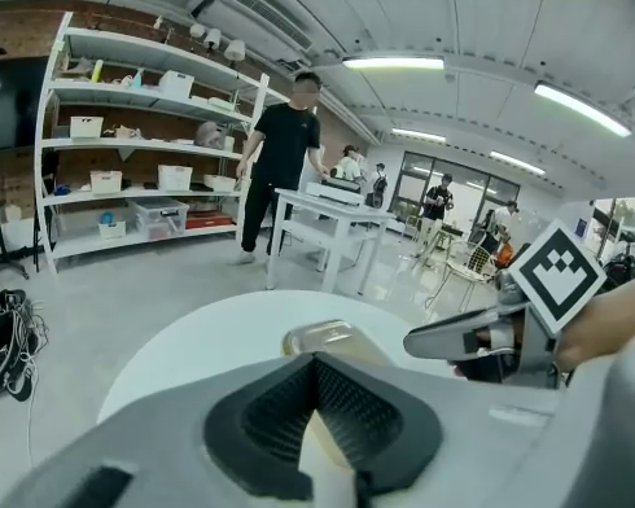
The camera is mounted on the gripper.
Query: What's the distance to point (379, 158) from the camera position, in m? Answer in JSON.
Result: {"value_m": 5.56}
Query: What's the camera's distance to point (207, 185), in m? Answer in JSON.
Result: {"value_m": 1.90}
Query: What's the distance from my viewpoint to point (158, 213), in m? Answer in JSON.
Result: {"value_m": 1.38}
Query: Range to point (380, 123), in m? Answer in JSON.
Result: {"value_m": 4.65}
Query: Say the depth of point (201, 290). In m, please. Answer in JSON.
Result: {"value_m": 1.29}
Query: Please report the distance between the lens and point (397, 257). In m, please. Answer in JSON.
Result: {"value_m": 3.36}
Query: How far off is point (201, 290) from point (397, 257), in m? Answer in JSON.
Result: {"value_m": 3.08}
